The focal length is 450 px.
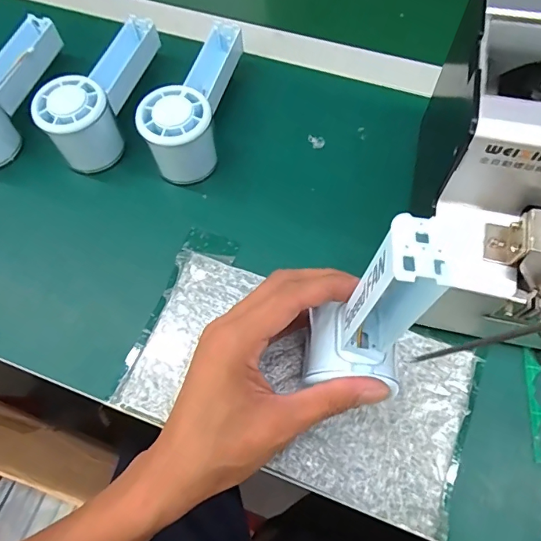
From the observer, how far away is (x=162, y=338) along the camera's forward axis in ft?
1.071

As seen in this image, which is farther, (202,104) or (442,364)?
(202,104)

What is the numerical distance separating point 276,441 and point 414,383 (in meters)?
0.116

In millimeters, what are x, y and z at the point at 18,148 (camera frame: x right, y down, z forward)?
(-227, -110, 405)

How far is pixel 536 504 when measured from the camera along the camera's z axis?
27.8cm

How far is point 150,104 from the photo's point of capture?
0.348 metres

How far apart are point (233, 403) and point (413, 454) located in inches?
5.14

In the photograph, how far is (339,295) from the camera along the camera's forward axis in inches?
10.15

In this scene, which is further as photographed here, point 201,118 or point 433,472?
point 201,118

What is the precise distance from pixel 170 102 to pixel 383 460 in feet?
0.983

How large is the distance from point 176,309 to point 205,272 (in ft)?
0.120

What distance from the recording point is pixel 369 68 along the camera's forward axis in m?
0.448

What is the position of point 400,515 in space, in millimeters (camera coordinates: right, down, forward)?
(80, 151, 277)

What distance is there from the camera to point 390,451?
290 mm

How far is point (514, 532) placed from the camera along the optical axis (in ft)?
0.894

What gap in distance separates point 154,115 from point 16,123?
0.158 meters

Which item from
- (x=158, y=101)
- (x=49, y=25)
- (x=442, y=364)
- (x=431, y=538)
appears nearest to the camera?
(x=431, y=538)

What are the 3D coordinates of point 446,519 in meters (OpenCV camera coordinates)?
(0.108, 0.153, 0.275)

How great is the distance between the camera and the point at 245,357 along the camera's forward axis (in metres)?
0.241

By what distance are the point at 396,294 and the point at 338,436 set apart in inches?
4.17

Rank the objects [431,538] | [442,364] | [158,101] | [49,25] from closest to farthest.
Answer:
[431,538]
[442,364]
[158,101]
[49,25]

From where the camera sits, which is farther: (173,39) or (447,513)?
(173,39)

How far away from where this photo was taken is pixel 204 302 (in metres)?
0.337
